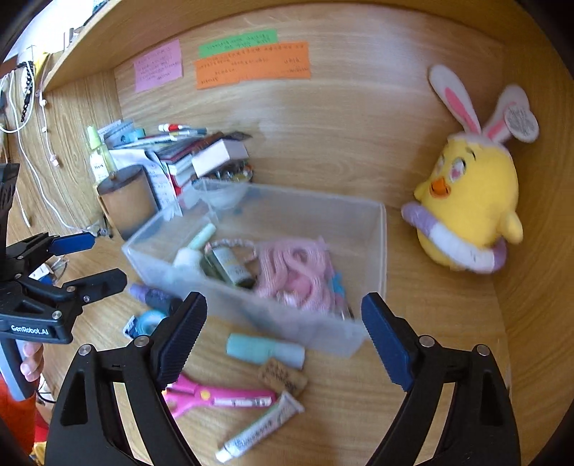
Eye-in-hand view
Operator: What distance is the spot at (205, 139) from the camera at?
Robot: The spot at (205, 139) sits 31.3 cm from the camera.
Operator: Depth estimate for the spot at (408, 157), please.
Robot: From the lens, the spot at (408, 157) is about 29.4 cm away.
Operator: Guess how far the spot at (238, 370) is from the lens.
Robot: The spot at (238, 370) has a depth from the camera of 17.5 cm.
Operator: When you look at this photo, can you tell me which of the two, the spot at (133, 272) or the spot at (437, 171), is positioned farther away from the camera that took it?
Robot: For the spot at (133, 272) versus the spot at (437, 171), the deeper object is the spot at (133, 272).
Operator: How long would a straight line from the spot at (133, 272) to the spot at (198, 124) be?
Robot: The segment joining the spot at (133, 272) and the spot at (198, 124) has a length of 29.1 cm.
